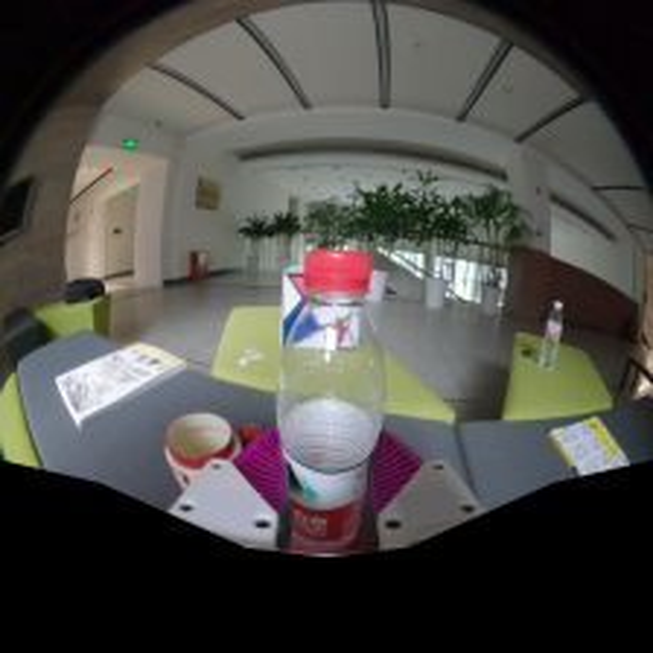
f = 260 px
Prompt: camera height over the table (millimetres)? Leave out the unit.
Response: 277

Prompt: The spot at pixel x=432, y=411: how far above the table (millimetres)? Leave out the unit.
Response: 0

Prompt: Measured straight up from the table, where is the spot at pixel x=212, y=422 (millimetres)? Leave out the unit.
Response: 83

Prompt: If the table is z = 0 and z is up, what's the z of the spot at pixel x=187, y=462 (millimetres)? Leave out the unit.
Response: 80

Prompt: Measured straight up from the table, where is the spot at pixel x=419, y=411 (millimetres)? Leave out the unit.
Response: 0

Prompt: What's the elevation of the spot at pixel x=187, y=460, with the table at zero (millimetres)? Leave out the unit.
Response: 84

